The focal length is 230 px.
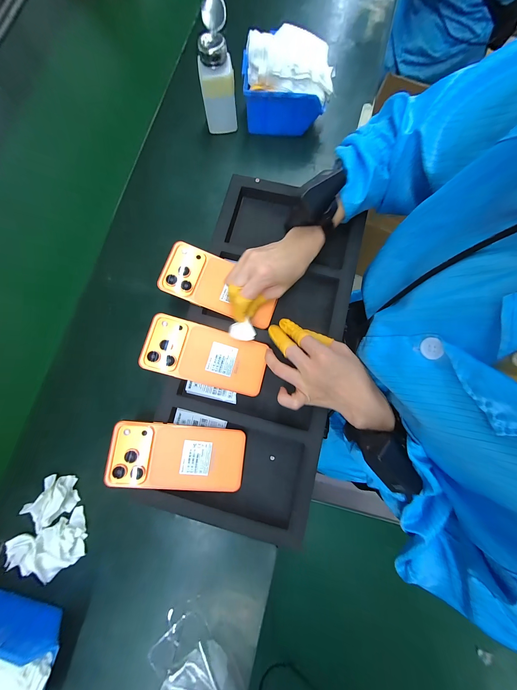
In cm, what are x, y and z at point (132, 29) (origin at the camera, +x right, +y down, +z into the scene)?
(-35.6, -89.0, 66.0)

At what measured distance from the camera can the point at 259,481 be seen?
11.98 inches

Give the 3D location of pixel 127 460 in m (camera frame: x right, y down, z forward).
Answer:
(-0.158, 0.139, 0.282)

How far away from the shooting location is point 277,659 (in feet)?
1.488

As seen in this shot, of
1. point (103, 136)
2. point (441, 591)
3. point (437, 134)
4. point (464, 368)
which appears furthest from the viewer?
point (103, 136)

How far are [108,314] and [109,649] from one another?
43.2 centimetres

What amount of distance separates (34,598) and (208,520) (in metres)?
0.235

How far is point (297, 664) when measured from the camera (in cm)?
46.7

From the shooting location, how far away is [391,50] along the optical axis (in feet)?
2.274

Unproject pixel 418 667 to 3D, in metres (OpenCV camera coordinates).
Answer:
(0.340, 0.686, 0.496)

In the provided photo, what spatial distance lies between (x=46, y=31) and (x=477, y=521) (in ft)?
4.010

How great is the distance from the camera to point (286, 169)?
16.74 inches

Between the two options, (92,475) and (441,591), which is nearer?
(441,591)

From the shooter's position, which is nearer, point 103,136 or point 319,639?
point 319,639

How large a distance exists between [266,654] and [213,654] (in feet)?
0.951

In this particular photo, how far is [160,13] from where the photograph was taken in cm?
62.5

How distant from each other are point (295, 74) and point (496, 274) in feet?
1.314

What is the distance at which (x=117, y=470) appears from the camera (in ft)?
0.919

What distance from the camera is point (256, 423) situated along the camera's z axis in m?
0.306

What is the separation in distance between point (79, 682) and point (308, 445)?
39.2cm

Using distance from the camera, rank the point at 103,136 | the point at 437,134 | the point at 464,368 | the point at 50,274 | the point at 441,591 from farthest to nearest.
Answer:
the point at 103,136 > the point at 50,274 > the point at 441,591 > the point at 437,134 > the point at 464,368

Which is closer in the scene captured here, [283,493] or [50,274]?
[283,493]

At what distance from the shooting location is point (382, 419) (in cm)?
26.2
